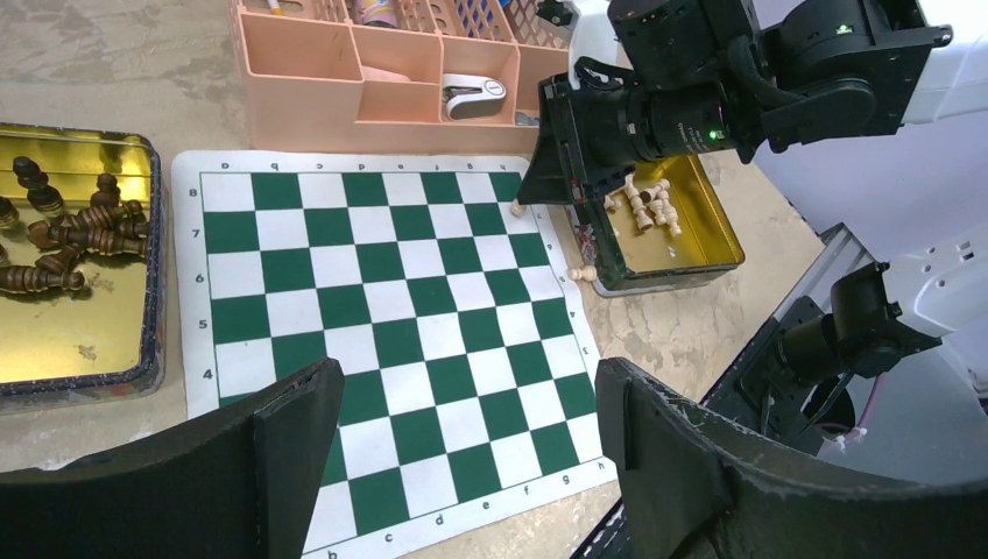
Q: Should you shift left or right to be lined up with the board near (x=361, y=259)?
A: left
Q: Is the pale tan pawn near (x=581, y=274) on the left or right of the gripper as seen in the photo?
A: right
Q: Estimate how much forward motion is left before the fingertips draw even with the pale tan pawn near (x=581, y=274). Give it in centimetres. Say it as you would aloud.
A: twenty-six centimetres
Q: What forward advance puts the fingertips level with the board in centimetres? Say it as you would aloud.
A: twenty-two centimetres
